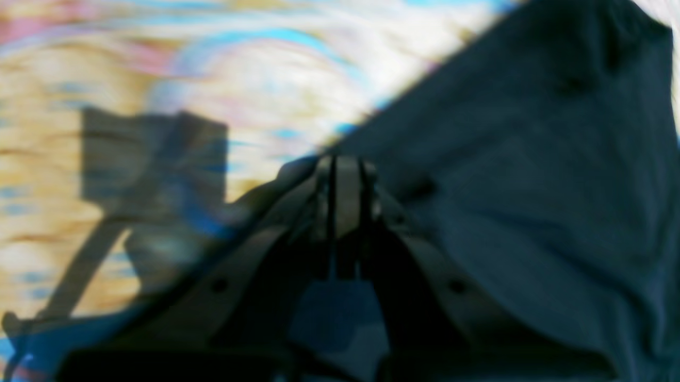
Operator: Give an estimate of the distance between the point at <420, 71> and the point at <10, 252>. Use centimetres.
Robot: 16.1 cm.
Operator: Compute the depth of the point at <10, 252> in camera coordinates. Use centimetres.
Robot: 9.2 cm.
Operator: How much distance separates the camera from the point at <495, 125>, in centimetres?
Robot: 13.5 cm.
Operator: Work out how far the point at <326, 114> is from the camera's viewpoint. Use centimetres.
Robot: 11.6 cm.
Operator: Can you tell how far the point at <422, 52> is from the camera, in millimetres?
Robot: 125 mm.
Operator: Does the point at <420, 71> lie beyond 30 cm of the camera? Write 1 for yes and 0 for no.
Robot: 0
